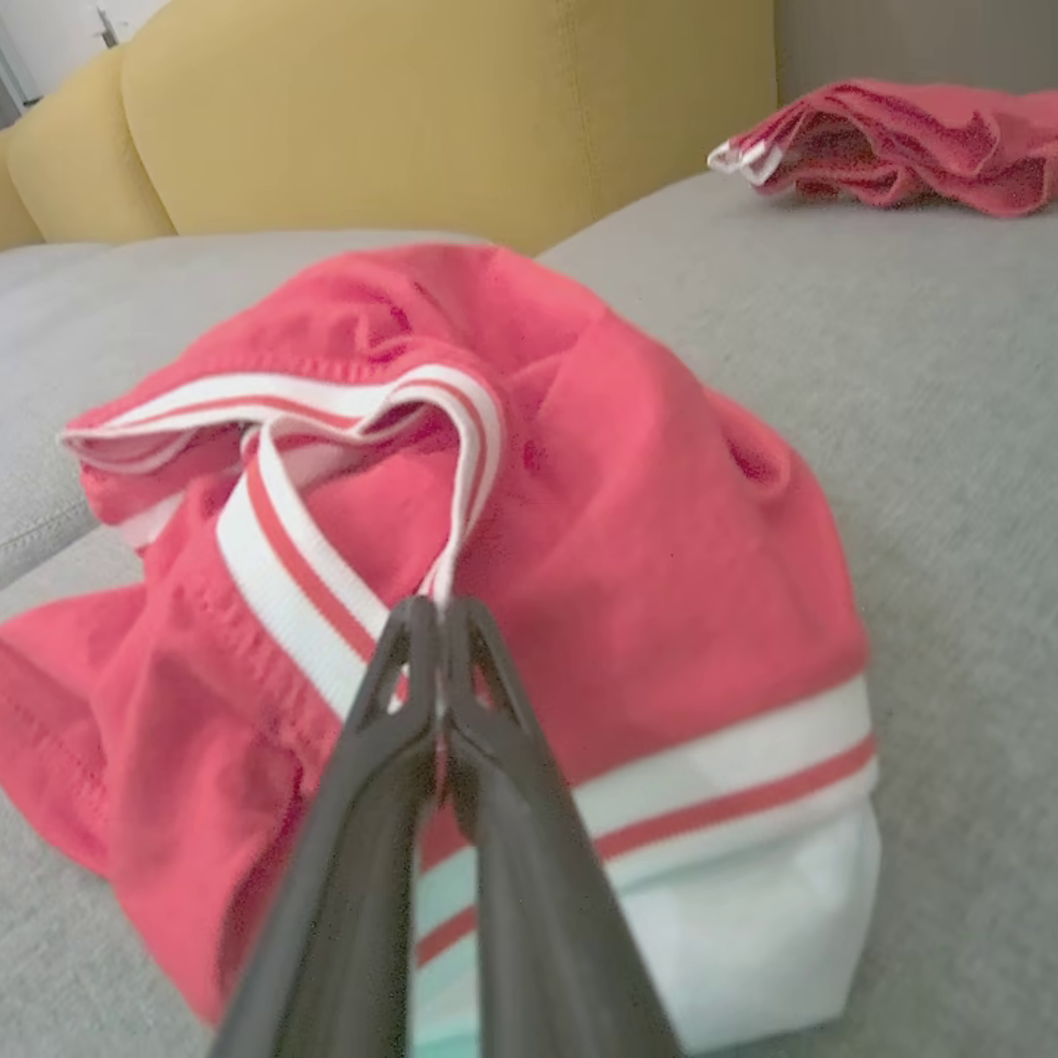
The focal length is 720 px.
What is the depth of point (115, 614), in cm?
15.2
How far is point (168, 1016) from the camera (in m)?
0.13
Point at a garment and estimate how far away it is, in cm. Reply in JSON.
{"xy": [428, 431], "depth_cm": 13.0}
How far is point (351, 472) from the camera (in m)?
0.13
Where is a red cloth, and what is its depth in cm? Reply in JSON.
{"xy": [885, 141], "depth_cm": 30.4}
